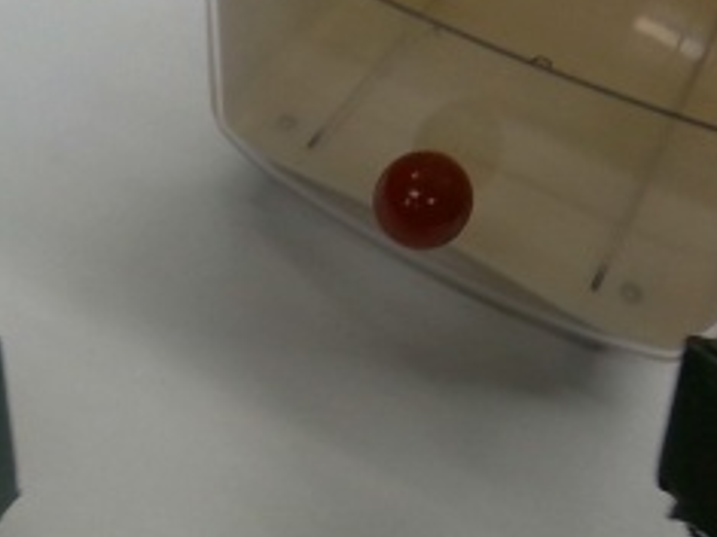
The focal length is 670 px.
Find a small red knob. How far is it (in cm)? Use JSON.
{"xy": [425, 187], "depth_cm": 11.4}
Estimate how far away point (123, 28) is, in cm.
21.9
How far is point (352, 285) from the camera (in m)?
0.17
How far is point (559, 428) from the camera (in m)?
0.15
